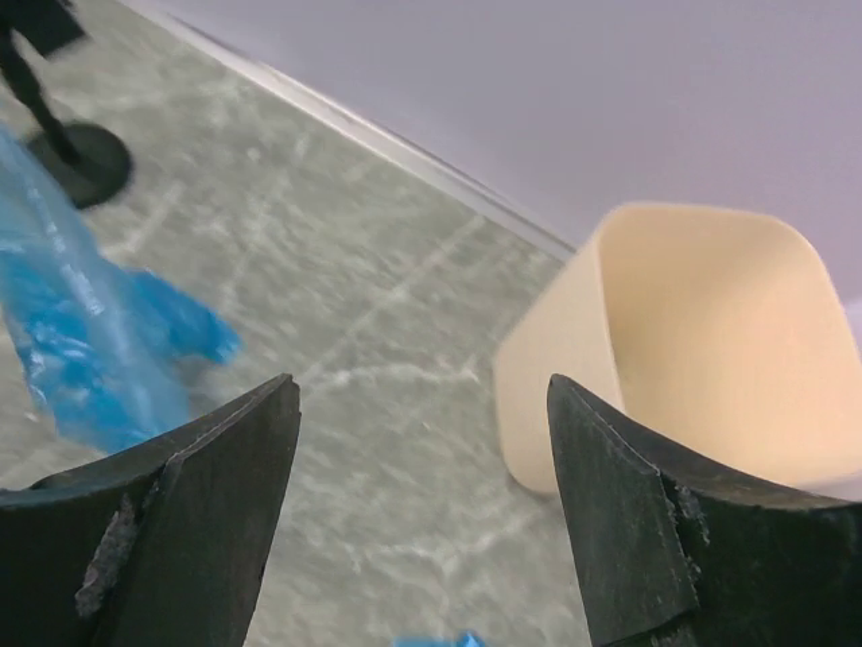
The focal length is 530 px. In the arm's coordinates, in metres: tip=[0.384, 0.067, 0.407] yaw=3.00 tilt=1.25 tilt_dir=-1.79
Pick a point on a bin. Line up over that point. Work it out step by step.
Bin: pixel (701, 339)
Where the gripper would land: (350, 483)
Offset right in the picture ≈ 0.320 m
Offset up in the picture ≈ 0.129 m
Picture right, in the arm's axes = (cos(yaw), sin(yaw)) = (cos(3.00), sin(3.00)) = (-0.990, 0.141)
Picture up, in the arm's axes = (-sin(yaw), cos(yaw)) = (-0.141, -0.990)
Move = offset right * picture right + offset up * picture up = 0.320 * (-0.990, 0.141) + 0.129 * (-0.141, -0.990) = (-0.335, -0.083) m
New position = tip + move = (0.384, 0.067) + (-0.335, -0.083) = (0.049, -0.016) m
Distance to move = sqrt((-0.335)^2 + (-0.083)^2) = 0.345 m
Lined up to begin with (within 0.02 m)? 0.345 >= 0.02, so no
